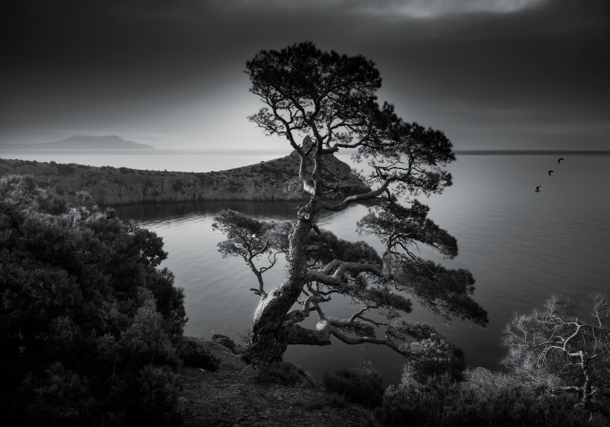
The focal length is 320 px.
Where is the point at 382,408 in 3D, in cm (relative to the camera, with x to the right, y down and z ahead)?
(204, 511, 850)

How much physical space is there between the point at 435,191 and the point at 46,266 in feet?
48.9

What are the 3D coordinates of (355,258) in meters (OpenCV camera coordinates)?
(3.13, 2.79, 20.19)

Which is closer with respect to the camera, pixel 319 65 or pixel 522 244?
pixel 319 65

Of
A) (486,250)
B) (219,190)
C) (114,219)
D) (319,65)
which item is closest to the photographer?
(114,219)

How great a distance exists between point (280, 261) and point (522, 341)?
101 feet

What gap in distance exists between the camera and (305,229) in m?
15.5

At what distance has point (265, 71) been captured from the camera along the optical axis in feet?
47.6

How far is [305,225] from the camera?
15.5 m

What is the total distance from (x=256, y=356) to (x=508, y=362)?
17.2 m

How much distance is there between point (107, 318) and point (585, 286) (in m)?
47.8

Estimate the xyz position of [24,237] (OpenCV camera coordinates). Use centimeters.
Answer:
(-673, 58, 779)

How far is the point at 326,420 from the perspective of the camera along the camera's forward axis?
909 cm

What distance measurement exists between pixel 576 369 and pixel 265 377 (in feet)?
54.0

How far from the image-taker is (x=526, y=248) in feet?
167

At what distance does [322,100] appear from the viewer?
15812 millimetres

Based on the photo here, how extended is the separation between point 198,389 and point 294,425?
143 inches

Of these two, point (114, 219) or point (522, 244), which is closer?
point (114, 219)

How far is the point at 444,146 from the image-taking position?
14.5 m

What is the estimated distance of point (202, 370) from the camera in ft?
40.7

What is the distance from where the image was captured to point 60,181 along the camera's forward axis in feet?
209

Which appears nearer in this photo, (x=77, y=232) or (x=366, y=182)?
(x=77, y=232)

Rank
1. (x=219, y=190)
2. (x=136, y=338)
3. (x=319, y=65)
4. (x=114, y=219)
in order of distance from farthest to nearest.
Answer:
(x=219, y=190) > (x=319, y=65) > (x=114, y=219) > (x=136, y=338)
